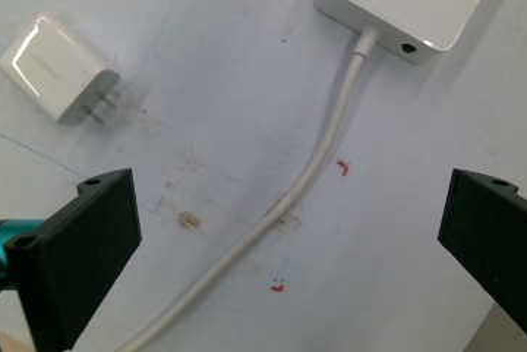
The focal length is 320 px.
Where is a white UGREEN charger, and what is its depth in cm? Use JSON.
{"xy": [60, 72], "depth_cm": 19.9}
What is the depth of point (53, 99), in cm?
20.0
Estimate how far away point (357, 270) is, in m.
0.226
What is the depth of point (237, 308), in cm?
23.0
